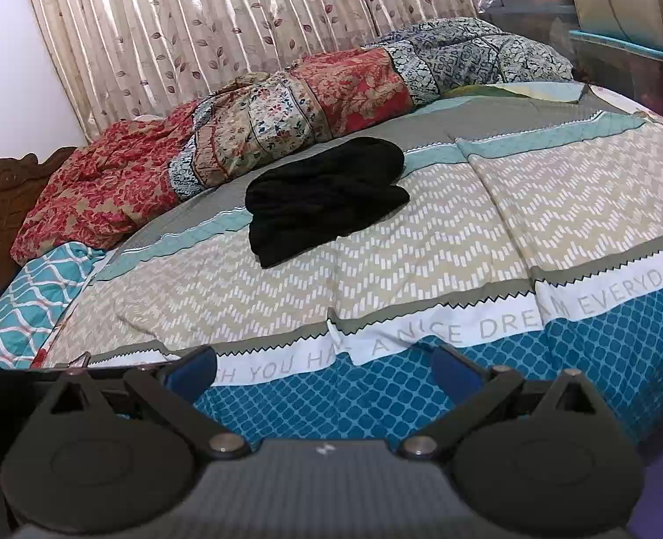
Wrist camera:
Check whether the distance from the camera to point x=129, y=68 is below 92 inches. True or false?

True

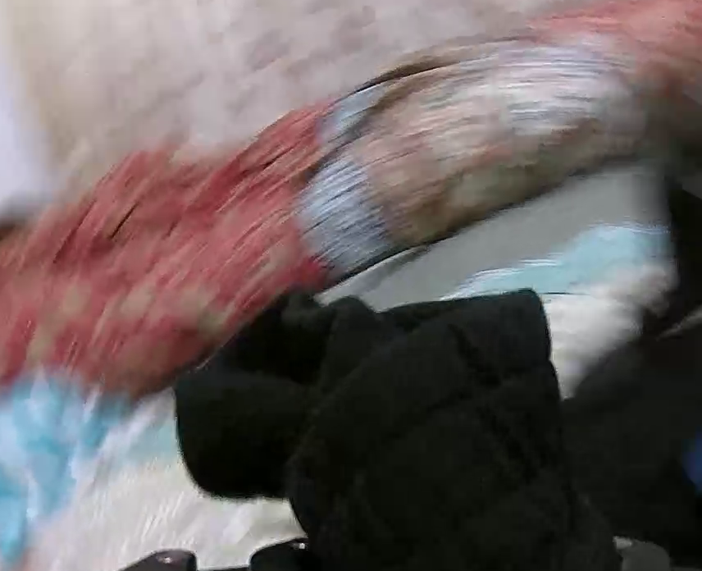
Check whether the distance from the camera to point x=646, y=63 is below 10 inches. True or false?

False

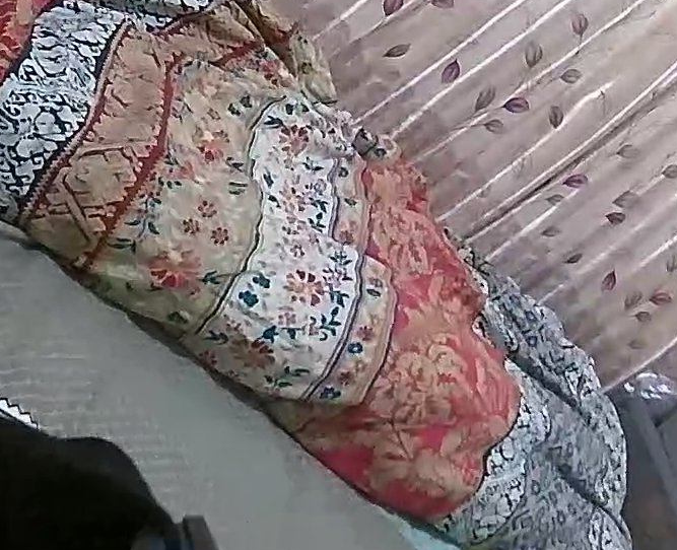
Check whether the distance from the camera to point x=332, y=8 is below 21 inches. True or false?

False

